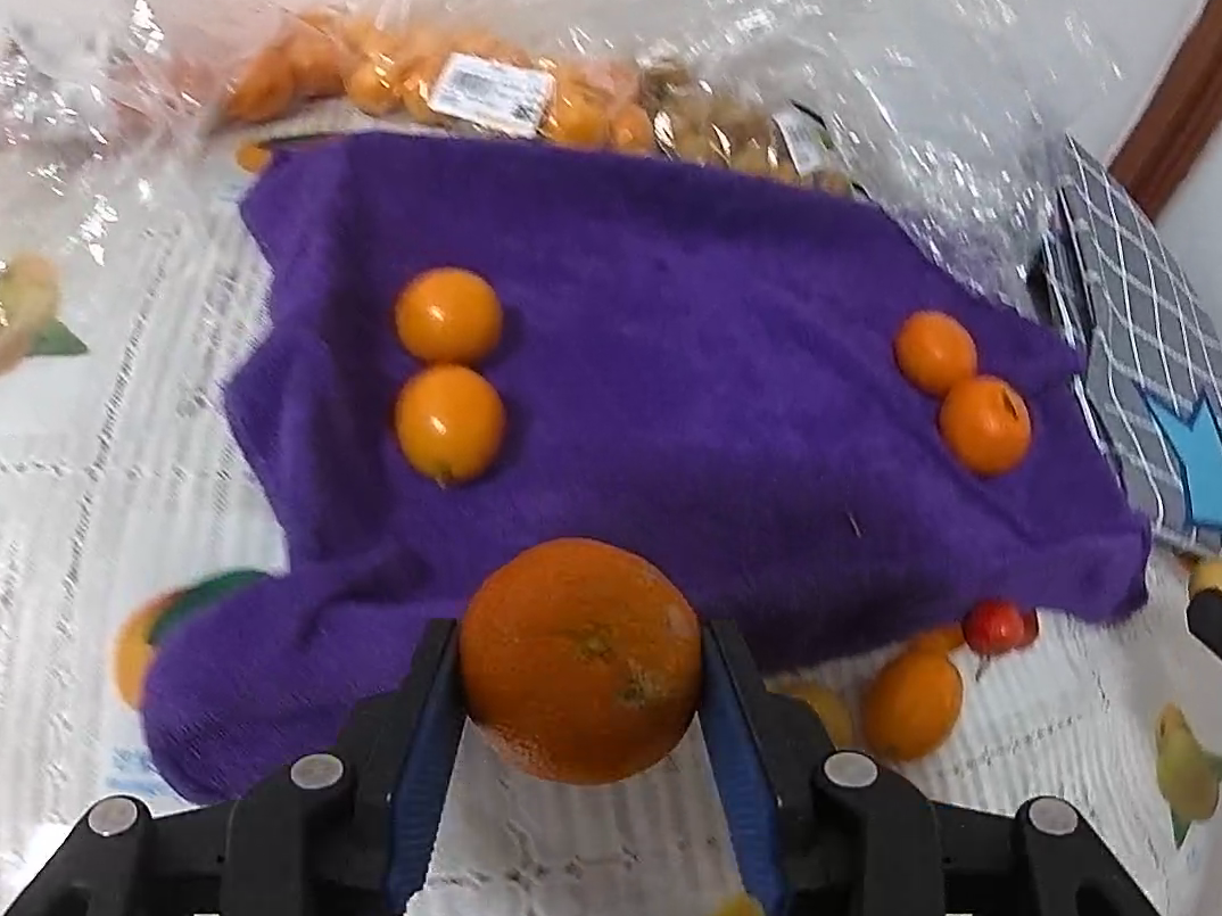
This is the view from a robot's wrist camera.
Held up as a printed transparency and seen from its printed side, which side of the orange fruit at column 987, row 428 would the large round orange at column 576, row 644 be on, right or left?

left

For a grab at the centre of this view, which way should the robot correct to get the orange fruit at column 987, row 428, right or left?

right

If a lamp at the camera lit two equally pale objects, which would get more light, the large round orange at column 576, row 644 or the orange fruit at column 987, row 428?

the large round orange

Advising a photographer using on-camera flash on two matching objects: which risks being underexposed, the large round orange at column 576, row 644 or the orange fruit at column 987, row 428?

the orange fruit

